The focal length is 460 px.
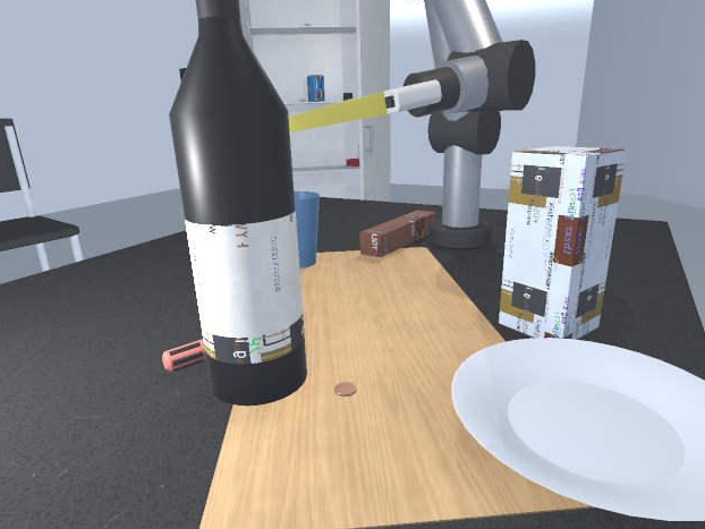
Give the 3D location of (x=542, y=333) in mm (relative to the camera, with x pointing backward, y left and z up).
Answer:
(-471, -196, -71)

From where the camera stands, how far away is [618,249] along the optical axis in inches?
29.91

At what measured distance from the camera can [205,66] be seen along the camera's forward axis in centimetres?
31.3

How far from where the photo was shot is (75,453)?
333 mm

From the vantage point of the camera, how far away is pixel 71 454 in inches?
13.09

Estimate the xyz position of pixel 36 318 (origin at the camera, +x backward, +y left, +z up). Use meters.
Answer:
(-0.566, 0.393, -0.068)

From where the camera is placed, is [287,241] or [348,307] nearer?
[287,241]

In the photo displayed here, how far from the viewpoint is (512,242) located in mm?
476

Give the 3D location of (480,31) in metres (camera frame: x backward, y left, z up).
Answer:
(-0.585, -0.163, 0.298)

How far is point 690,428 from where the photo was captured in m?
0.327

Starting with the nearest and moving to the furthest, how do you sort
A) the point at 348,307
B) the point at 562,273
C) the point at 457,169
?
the point at 562,273
the point at 348,307
the point at 457,169

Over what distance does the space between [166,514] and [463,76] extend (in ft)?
1.743

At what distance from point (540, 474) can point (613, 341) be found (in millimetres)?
248

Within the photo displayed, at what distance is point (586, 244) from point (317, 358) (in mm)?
281

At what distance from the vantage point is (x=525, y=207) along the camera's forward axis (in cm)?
45.6

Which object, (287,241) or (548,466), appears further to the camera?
(287,241)

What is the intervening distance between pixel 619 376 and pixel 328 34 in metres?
2.010

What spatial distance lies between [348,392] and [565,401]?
6.92 inches

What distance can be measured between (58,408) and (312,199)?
16.34 inches

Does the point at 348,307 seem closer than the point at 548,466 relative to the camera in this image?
No

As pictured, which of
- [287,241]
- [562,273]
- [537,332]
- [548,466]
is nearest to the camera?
[548,466]

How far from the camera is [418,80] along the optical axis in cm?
54.1

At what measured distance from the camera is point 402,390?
0.395m
